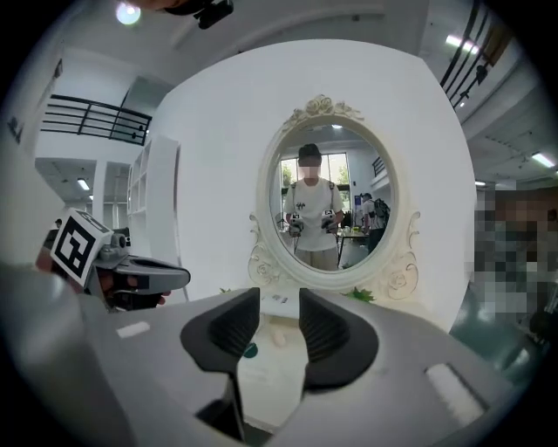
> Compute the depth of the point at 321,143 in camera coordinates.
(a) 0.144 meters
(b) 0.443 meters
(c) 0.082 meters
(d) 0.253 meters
b
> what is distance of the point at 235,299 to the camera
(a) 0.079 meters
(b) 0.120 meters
a
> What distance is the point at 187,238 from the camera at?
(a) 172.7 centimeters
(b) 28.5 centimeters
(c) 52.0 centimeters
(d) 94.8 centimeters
d
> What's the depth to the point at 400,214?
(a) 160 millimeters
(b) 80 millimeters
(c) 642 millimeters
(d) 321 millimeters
d
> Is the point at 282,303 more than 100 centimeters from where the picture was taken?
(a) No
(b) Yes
a
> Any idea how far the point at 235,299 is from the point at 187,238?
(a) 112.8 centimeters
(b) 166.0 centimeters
a
